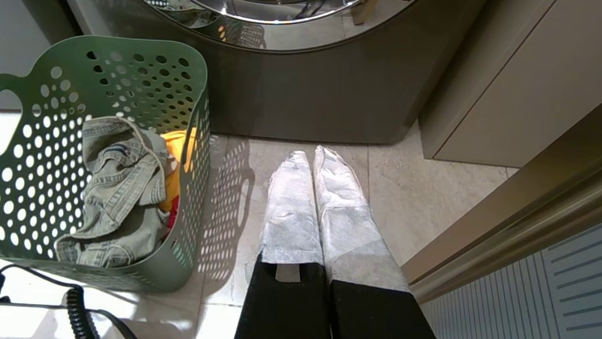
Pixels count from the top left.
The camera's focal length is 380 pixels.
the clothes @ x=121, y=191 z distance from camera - 65.2 centimeters
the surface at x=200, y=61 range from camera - 61.3 centimeters
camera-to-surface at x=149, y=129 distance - 78.4 centimeters
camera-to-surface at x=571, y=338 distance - 31.7 centimeters
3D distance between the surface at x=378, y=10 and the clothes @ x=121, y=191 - 51.5 centimeters
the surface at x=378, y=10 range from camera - 55.0 centimeters
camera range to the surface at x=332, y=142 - 89.0 centimeters
